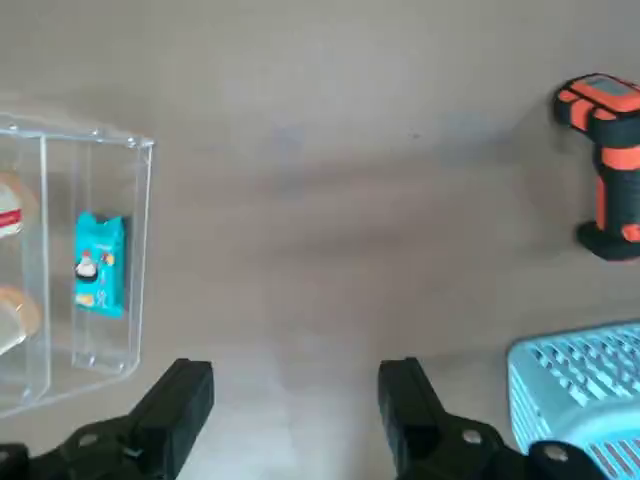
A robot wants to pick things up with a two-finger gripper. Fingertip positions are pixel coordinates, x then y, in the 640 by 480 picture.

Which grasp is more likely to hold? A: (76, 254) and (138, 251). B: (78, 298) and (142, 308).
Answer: A

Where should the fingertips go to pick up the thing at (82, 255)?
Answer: [[72, 256], [141, 263]]

